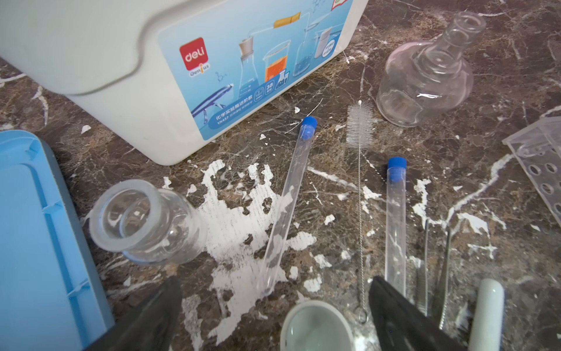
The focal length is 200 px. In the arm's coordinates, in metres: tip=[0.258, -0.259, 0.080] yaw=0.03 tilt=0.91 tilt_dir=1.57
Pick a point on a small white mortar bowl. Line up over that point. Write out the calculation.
Small white mortar bowl: at (316, 325)
Spot straight below the gripper: (268, 283)
Offset right in the image ≈ 0.031 m
Offset up in the image ≈ -0.022 m
Image right, in the arm's axes = (cos(yaw), sin(yaw)) = (cos(0.03), sin(0.03)) = (1.000, 0.030)
Image up, in the arm's axes = (-sin(yaw), cos(yaw)) = (-0.030, 1.000)
Move = offset right · image right + offset up · image up = 0.031 · (1.000, 0.030) + (-0.022) · (-0.030, 1.000) = (0.032, -0.021) m
Goal = tip + move = (0.258, -0.259) + (0.032, -0.021) = (0.290, -0.280) m
Length of the move = √(0.032² + (-0.021)²) = 0.038 m
Lined up before the move (within 0.02 m)? 0.038 ≥ 0.02, so no
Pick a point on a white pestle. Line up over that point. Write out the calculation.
White pestle: at (486, 316)
Spot straight below the gripper: (268, 283)
Offset right in the image ≈ 0.162 m
Offset up in the image ≈ -0.021 m
Image right, in the arm's axes = (cos(yaw), sin(yaw)) = (cos(0.03), sin(0.03)) = (1.000, 0.030)
Image up, in the arm's axes = (-sin(yaw), cos(yaw)) = (-0.030, 1.000)
Move = offset right · image right + offset up · image up = 0.162 · (1.000, 0.030) + (-0.021) · (-0.030, 1.000) = (0.163, -0.016) m
Goal = tip + move = (0.258, -0.259) + (0.163, -0.016) = (0.421, -0.275) m
Length of the move = √(0.163² + (-0.016)²) = 0.164 m
Lined up before the move (within 0.02 m)? 0.164 ≥ 0.02, so no
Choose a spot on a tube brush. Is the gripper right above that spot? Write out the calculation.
Tube brush: at (360, 127)
Spot straight below the gripper: (268, 283)
Offset right in the image ≈ 0.094 m
Offset up in the image ≈ 0.132 m
Image right, in the arm's axes = (cos(yaw), sin(yaw)) = (cos(0.03), sin(0.03)) = (1.000, 0.030)
Image up, in the arm's axes = (-sin(yaw), cos(yaw)) = (-0.030, 1.000)
Move = offset right · image right + offset up · image up = 0.094 · (1.000, 0.030) + 0.132 · (-0.030, 1.000) = (0.090, 0.135) m
Goal = tip + move = (0.258, -0.259) + (0.090, 0.135) = (0.348, -0.124) m
Length of the move = √(0.090² + 0.135²) = 0.162 m
Lined up (within 0.02 m)? 0.162 ≥ 0.02, so no
